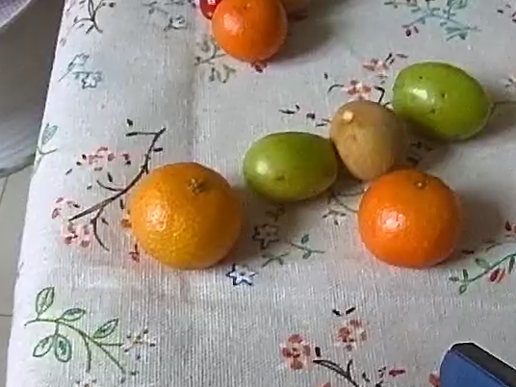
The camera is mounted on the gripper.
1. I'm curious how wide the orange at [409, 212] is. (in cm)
Around 3.2 centimetres across.
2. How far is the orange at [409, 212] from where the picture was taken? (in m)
It's 0.210 metres away.
